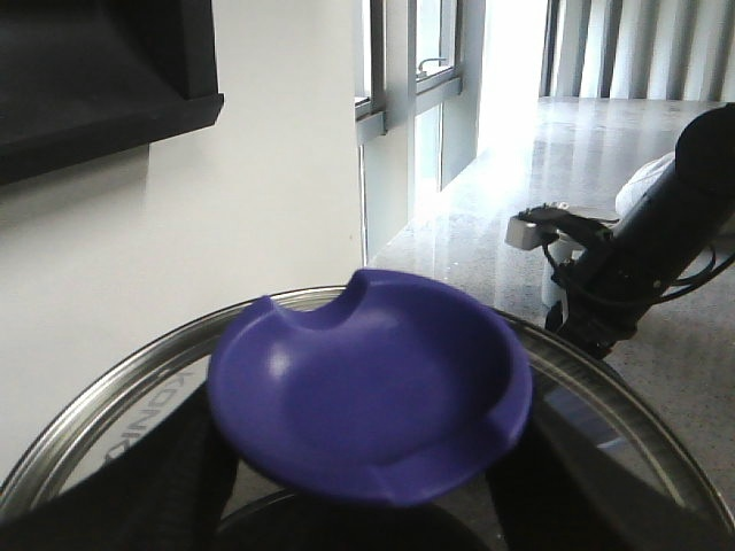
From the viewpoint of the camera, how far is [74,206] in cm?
40.5

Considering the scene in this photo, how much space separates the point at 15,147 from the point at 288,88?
1.229 ft

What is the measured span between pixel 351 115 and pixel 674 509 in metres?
0.76

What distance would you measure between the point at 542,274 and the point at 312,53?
0.46m

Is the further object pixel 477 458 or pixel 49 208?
pixel 49 208

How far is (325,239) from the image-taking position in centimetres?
77.0

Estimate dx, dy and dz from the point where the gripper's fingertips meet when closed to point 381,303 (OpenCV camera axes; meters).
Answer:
(0.003, -0.022, 0.001)

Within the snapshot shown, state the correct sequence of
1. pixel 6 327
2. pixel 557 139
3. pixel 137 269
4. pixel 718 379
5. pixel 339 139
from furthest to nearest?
pixel 557 139 → pixel 339 139 → pixel 718 379 → pixel 137 269 → pixel 6 327

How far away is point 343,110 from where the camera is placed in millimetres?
764

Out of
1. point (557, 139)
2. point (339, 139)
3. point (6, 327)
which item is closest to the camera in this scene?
point (6, 327)

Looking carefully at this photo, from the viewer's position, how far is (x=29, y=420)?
0.39 metres

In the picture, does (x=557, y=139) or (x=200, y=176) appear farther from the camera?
(x=557, y=139)

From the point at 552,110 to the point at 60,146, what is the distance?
1.99 meters

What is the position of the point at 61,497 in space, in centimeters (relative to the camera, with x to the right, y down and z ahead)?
(-3.7, 2.9, 6.8)

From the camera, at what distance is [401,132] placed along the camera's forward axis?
68.84 inches

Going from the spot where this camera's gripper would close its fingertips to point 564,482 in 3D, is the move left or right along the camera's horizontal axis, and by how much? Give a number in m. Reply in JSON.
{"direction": "right", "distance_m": 0.033}

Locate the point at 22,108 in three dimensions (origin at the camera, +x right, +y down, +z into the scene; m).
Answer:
(-0.185, -0.077, 0.305)

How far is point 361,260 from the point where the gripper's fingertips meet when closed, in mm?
780

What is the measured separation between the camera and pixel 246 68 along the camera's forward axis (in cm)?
55.8

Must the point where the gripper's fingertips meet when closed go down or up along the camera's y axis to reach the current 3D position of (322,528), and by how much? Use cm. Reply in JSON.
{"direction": "down", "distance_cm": 7.9}

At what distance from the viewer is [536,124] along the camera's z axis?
1857 mm

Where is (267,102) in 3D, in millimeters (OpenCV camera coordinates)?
(-107, -158, 599)

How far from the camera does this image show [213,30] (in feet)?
1.33

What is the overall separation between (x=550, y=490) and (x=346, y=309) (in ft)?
0.17

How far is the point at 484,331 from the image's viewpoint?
110mm

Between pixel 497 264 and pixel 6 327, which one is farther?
pixel 497 264

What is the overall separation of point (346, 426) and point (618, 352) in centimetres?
64.6
